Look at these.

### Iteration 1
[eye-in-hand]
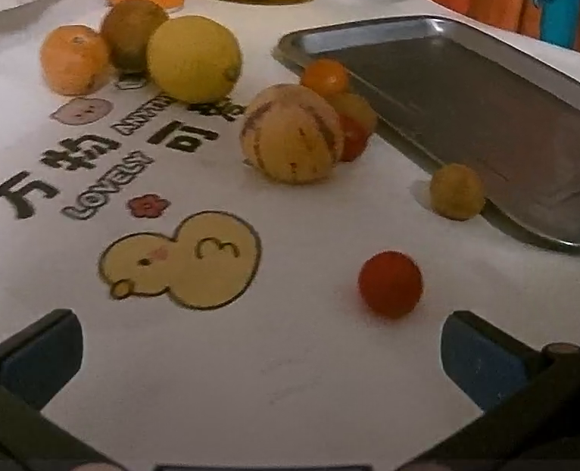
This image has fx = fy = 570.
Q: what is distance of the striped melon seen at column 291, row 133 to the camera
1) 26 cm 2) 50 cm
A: 1) 26 cm
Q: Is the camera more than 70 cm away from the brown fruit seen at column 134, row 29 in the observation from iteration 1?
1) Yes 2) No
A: 2) No

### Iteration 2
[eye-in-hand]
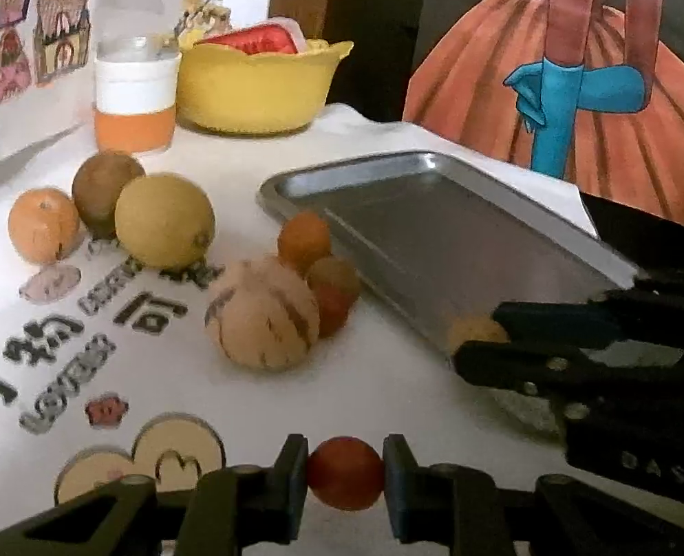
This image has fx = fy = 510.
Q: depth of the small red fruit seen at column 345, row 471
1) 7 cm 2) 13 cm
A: 2) 13 cm
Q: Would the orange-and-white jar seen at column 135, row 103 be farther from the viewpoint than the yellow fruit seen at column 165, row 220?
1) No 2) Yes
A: 2) Yes
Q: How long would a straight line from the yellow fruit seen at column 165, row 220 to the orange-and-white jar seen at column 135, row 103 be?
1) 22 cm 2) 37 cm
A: 1) 22 cm
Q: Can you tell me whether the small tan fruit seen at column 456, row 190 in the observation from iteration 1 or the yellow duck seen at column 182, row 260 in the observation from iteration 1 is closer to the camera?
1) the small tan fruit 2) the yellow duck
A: 2) the yellow duck
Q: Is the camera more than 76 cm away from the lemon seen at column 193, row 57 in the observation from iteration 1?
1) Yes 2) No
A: 2) No
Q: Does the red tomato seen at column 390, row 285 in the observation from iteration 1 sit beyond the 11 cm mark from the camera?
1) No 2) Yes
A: 2) Yes
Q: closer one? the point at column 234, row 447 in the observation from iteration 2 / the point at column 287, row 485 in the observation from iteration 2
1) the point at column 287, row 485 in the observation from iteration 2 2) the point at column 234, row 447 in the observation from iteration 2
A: 1) the point at column 287, row 485 in the observation from iteration 2
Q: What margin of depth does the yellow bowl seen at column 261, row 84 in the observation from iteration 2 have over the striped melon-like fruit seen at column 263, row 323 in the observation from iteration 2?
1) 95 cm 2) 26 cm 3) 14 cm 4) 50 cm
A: 2) 26 cm
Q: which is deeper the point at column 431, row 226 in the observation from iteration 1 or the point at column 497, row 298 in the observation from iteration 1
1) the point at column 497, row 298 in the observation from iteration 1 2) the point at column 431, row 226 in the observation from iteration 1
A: 2) the point at column 431, row 226 in the observation from iteration 1
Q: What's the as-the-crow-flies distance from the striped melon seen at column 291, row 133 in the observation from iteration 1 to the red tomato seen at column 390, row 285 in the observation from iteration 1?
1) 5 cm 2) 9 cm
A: 2) 9 cm
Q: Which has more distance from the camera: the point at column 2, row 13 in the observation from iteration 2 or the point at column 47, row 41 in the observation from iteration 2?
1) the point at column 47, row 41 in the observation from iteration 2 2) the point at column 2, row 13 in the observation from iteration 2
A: 1) the point at column 47, row 41 in the observation from iteration 2
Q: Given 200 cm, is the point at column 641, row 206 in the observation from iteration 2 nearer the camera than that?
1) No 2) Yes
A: 2) Yes
